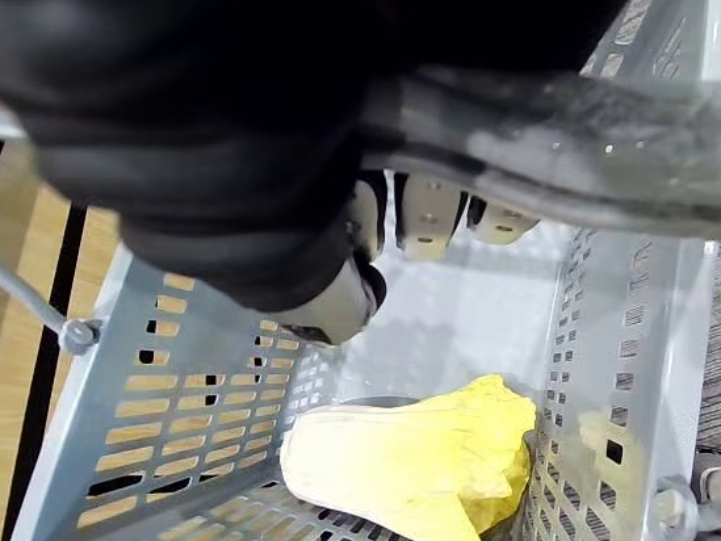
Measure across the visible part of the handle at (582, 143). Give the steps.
True size ≈ 1.9 cm
Opposite edges: (573, 223), (590, 77)
Size in pixels = sqrt((590 - 573)^2 + (223 - 77)^2) = 147 px
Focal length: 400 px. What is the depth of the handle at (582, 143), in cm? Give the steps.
Distance = focal length * true size / size in pixels = 400 * 1.9 / 147 = 5.2 cm
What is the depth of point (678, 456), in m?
0.11
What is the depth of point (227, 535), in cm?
23.3
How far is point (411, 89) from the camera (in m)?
0.06
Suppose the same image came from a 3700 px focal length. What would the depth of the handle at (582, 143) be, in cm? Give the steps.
Distance = focal length * true size / size in pixels = 3700 * 1.9 / 147 = 47.8 cm
